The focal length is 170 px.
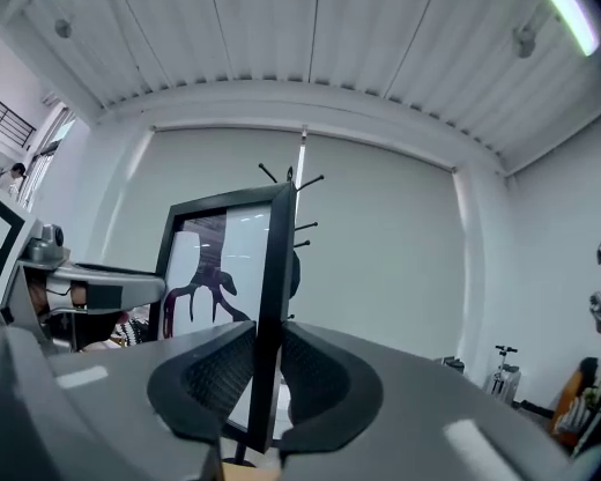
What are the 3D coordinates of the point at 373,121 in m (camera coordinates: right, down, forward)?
(0.691, -1.055, 1.371)

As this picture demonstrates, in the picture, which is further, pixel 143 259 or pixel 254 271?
pixel 143 259

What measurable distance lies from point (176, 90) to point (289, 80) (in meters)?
1.16

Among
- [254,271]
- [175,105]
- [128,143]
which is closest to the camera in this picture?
[254,271]

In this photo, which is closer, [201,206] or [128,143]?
[201,206]

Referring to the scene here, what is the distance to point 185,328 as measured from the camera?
120mm

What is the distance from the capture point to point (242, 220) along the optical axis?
0.425 feet

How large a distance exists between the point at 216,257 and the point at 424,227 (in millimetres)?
1706

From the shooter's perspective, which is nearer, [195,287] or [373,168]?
[195,287]

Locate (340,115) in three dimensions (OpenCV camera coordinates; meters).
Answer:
(0.382, -1.098, 1.352)

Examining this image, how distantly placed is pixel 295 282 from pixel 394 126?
1.66m

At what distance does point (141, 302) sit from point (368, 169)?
1.66 m

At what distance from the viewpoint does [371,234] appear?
4.321 ft

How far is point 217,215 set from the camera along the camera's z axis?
0.457 ft

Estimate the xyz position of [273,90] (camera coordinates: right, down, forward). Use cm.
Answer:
(-19.1, -129.1, 121.5)

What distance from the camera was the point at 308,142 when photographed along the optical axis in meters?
1.44

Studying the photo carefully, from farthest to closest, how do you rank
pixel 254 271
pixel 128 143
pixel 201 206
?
pixel 128 143 > pixel 201 206 > pixel 254 271

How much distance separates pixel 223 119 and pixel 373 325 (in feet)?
7.06

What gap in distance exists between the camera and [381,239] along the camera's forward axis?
131.6cm

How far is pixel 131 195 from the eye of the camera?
1187 mm

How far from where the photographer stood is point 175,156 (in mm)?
1305

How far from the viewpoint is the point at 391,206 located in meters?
1.39

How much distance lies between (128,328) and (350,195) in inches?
68.91
